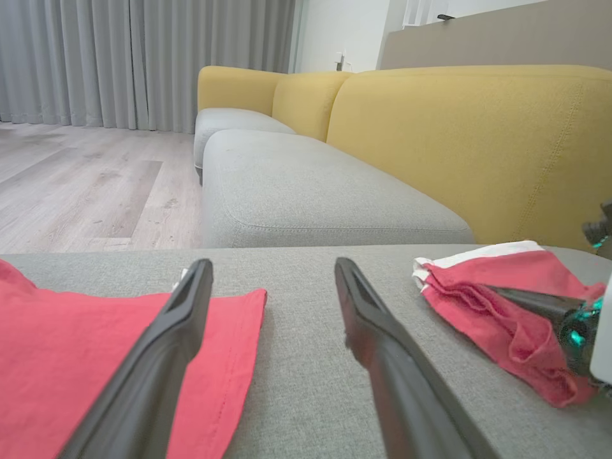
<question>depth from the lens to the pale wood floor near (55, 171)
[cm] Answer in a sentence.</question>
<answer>The estimated depth of the pale wood floor near (55, 171) from the camera is 161.3 centimeters.</answer>
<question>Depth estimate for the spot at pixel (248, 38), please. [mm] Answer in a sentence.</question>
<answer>The range from the camera to the spot at pixel (248, 38) is 3159 millimeters.</answer>
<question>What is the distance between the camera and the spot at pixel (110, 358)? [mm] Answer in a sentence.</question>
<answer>The distance between the lens and the spot at pixel (110, 358) is 160 millimeters.</answer>
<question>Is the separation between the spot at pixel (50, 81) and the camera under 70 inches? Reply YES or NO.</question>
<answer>NO</answer>
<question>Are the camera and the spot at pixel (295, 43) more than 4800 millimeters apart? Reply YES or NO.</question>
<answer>NO</answer>
